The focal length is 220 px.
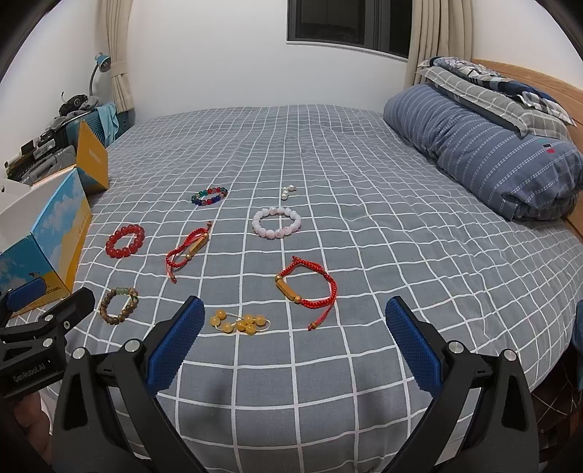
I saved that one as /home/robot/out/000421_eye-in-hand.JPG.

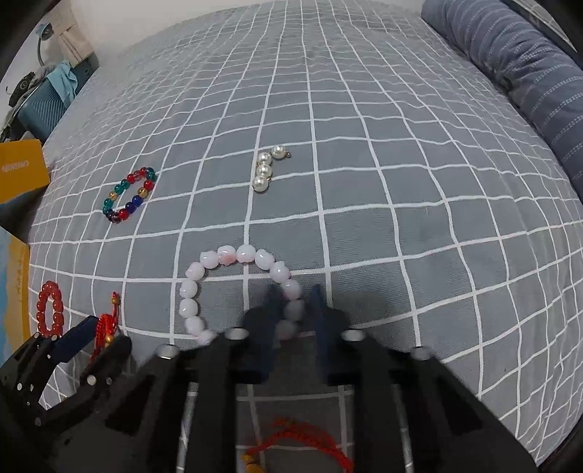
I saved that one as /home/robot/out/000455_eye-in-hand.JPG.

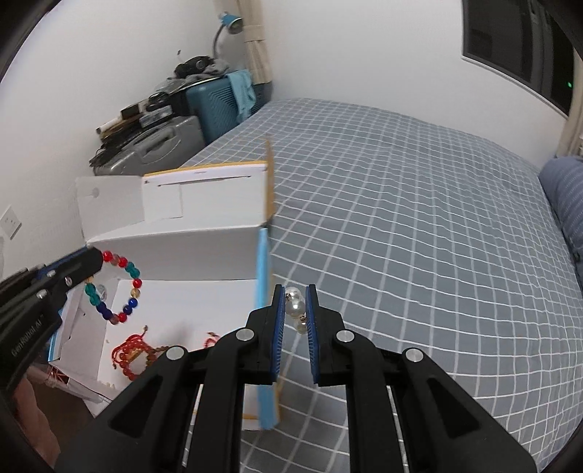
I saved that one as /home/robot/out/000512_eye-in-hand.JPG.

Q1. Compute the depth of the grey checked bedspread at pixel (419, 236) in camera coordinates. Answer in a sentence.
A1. I'd say 0.423 m.

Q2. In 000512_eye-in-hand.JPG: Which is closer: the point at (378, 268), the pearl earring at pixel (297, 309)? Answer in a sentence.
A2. The pearl earring at pixel (297, 309) is nearer the lens.

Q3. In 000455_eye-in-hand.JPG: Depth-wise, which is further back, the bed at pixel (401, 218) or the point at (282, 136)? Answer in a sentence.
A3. The point at (282, 136) is more distant.

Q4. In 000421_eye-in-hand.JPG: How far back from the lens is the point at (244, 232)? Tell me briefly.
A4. Depth: 0.304 m.

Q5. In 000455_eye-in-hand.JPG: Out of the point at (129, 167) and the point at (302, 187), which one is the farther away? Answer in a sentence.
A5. The point at (129, 167) is the farther one.

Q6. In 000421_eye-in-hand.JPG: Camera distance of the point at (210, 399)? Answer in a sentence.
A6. The depth is 0.133 m.

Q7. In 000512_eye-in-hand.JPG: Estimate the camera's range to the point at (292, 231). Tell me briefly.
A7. Roughly 0.444 m from the viewpoint.

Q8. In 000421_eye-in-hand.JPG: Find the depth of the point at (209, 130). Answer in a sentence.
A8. It's roughly 0.840 m from the lens.

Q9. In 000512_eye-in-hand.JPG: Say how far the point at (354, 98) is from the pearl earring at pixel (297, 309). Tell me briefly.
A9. Around 1.121 m.

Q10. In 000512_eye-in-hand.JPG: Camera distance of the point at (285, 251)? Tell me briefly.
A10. Estimated at 0.402 m.

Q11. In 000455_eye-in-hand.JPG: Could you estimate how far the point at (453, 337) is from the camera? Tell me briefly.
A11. 0.103 m or so.

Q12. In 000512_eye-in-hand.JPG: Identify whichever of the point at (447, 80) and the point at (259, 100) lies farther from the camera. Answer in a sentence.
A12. My answer is the point at (259, 100).

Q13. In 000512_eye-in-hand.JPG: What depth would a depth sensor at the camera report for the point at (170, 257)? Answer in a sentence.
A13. The depth is 0.305 m.

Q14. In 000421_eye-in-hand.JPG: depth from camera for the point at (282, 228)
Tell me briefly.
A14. 0.315 m.

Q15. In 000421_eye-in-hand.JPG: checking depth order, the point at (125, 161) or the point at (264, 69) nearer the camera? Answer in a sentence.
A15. The point at (125, 161) is the nearer one.

